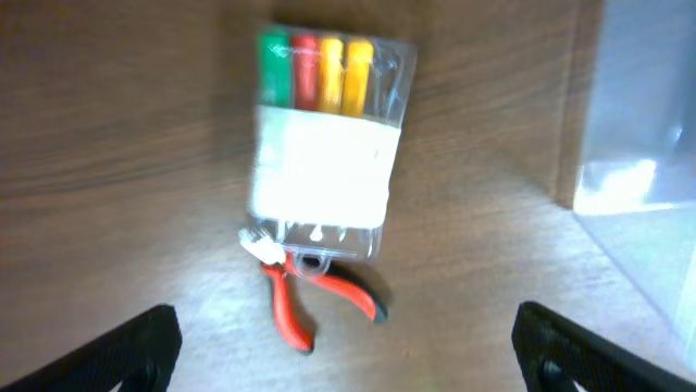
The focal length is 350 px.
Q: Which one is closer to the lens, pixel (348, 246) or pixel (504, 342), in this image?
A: pixel (348, 246)
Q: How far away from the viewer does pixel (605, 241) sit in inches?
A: 8.5
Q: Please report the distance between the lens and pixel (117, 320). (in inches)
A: 10.2
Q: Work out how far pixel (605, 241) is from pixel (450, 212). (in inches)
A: 3.9
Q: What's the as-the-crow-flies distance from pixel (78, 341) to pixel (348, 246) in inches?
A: 9.5
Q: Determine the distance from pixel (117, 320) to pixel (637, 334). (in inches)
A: 14.8
